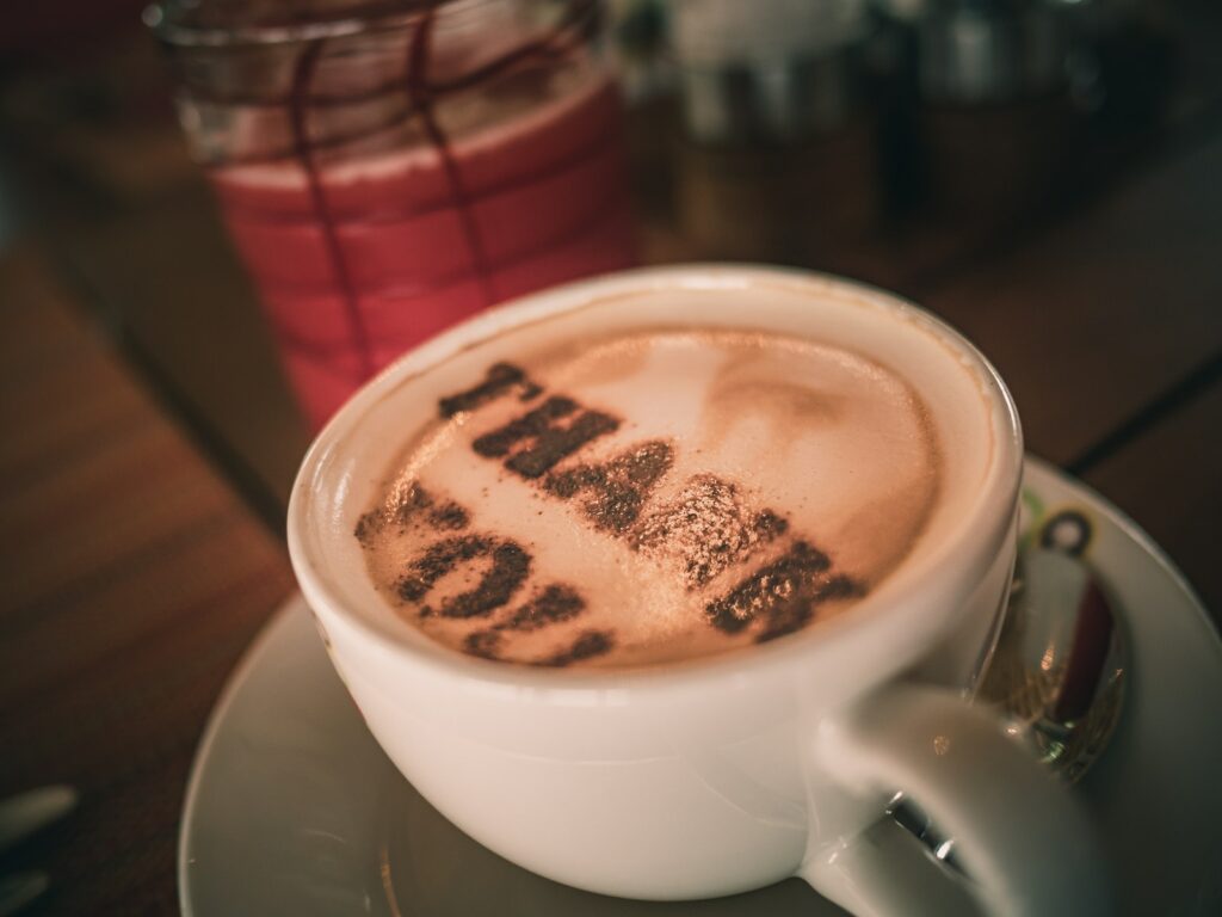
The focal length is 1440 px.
Tell me how wide the red smoothie is. Give it in cm.
Answer: 7.9
camera to the red smoothie distance pls
Give it in cm.
Answer: 28.7
